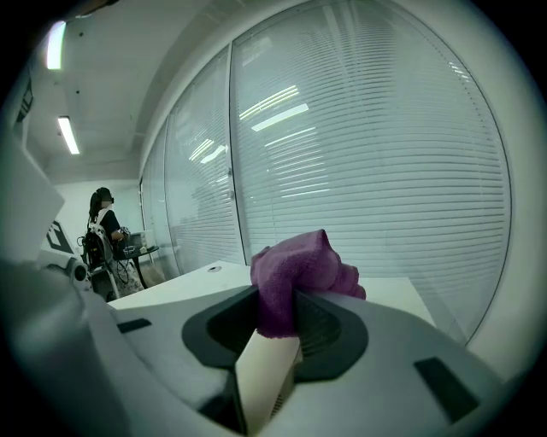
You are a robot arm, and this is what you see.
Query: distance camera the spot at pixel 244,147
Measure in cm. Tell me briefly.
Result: Approximately 52.3 centimeters.
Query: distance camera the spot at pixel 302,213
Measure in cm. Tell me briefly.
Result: Approximately 43.3 centimeters.
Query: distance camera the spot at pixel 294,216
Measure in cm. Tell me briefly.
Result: Approximately 44.9 centimeters.
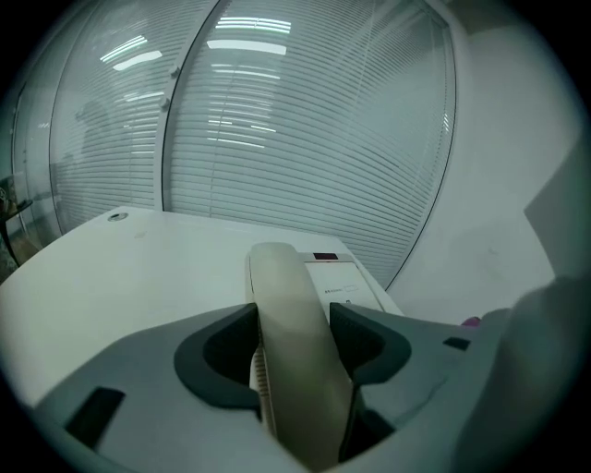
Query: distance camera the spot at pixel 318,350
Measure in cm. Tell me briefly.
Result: Approximately 7.4 centimeters.
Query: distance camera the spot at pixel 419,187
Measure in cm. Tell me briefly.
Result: Approximately 49.7 centimeters.
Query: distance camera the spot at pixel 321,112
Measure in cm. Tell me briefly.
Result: Approximately 32.9 centimeters.
